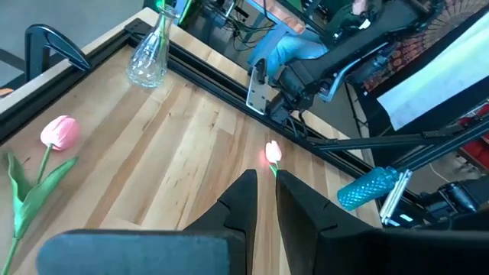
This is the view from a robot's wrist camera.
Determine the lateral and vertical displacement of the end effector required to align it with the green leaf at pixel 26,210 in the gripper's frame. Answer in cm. 23.8 cm to the left and 10.0 cm down
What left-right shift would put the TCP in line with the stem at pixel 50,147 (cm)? 25.2 cm to the left
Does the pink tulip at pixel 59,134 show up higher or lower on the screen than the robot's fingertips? higher
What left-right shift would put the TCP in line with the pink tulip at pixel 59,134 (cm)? 24.3 cm to the left
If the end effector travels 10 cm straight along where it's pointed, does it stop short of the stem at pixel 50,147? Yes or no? yes
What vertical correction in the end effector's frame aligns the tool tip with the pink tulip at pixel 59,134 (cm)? 4.2 cm down
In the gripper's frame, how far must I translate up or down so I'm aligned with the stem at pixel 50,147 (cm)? 5.7 cm down
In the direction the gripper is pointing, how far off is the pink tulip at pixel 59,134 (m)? 0.192 m
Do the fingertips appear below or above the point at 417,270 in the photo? above
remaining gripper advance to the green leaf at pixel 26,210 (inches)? 4.6 in
